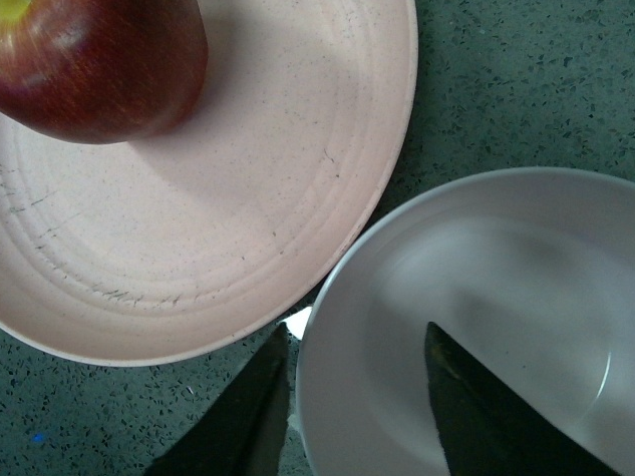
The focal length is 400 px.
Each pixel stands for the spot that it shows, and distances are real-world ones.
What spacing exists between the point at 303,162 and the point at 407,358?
90mm

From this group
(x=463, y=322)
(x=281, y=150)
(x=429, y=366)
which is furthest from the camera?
(x=281, y=150)

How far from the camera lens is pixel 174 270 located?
0.174m

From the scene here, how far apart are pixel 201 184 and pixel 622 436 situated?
0.186 m

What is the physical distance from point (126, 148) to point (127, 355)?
0.308 ft

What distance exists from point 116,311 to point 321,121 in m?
0.120

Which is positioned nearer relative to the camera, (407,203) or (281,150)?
(407,203)

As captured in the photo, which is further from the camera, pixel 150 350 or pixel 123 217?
pixel 123 217

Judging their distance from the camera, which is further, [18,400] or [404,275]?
[18,400]

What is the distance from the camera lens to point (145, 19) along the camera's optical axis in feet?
0.388

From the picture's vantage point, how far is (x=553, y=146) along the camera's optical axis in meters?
0.151

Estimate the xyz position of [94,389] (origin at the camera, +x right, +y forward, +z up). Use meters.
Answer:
(-0.106, 0.186, -0.072)

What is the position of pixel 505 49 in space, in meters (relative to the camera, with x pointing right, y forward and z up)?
(0.075, 0.159, 0.075)

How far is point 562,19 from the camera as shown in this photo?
15.6cm

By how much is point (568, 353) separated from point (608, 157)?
73mm

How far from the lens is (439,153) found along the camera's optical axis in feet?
0.528

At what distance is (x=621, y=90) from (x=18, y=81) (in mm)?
203

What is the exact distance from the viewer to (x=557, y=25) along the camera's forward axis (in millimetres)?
156

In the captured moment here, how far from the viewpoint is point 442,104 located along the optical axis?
16.3 centimetres

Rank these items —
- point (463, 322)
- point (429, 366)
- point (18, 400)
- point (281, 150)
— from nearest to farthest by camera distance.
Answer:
point (429, 366) → point (463, 322) → point (281, 150) → point (18, 400)

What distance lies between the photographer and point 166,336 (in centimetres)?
15.8

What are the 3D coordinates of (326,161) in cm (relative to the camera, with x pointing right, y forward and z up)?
(0.4, 16.5, 3.1)

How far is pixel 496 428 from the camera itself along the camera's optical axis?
0.071m
